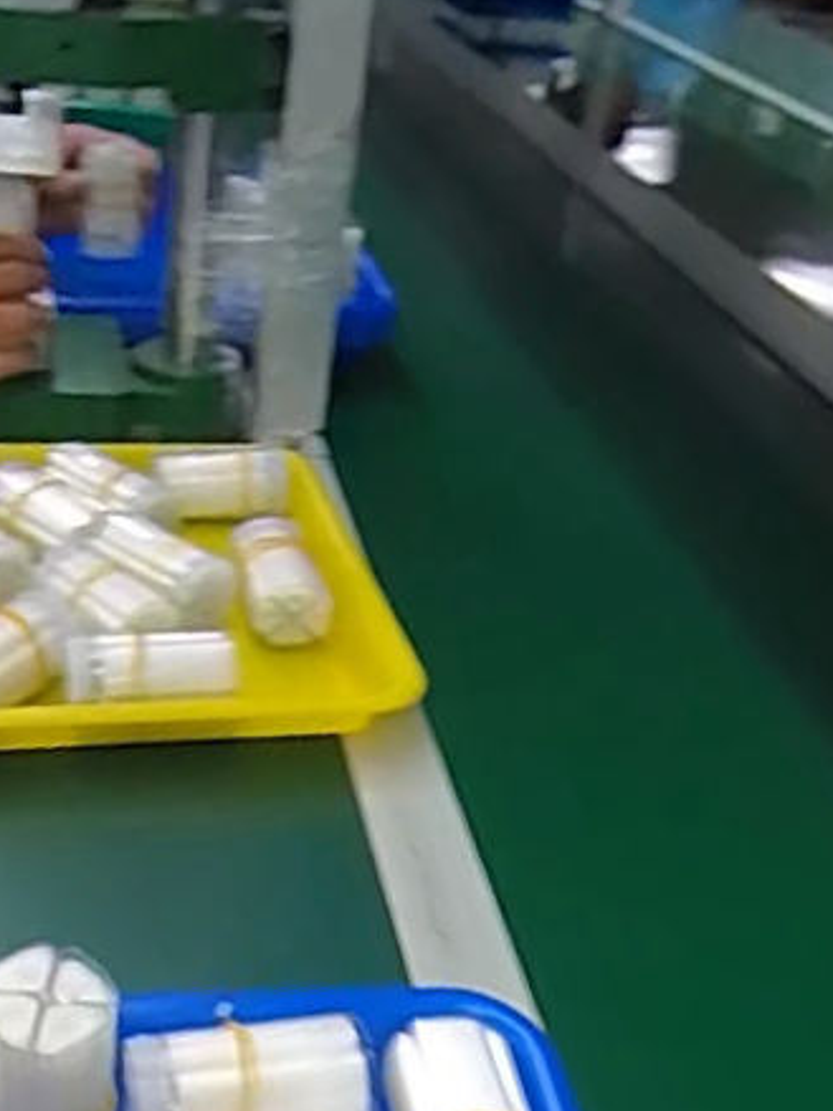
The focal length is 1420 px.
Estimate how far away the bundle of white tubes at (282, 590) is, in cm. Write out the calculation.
Opposite edges: (270, 516), (298, 648)
Physical span: about 6.3 cm
Span in pixels = sqrt((298 - 270)^2 + (648 - 516)^2) = 135 px
Depth = focal length * physical span / span in pixels = 1420 * 6.3 / 135 = 66.3 cm
